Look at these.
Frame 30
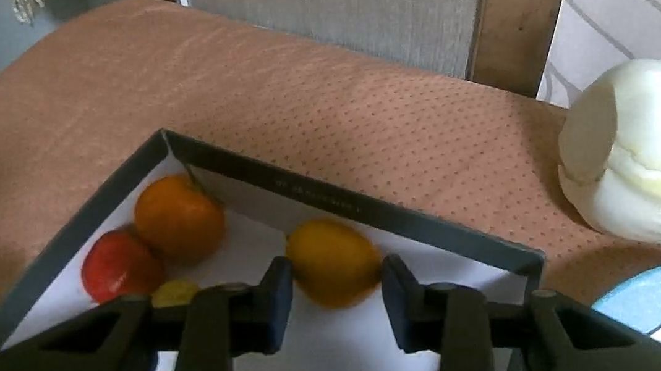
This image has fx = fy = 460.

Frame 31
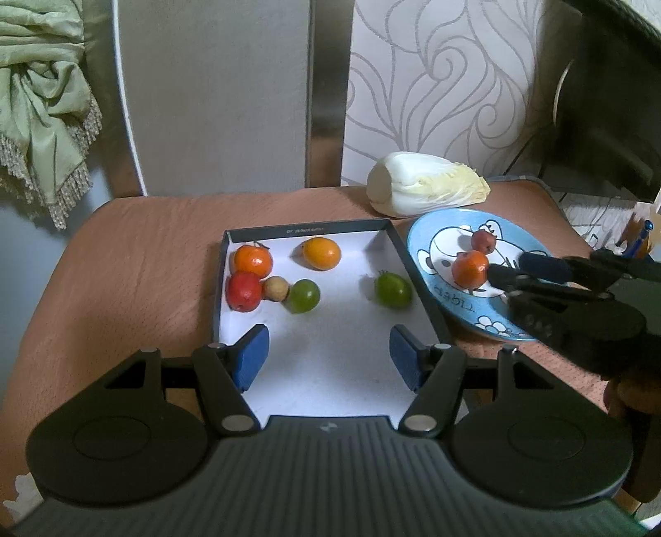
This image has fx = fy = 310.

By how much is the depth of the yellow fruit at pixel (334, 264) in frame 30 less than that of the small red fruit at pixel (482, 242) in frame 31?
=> 171 mm
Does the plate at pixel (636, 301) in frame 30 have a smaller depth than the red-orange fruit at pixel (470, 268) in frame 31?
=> yes
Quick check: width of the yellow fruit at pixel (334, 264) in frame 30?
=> 37 mm
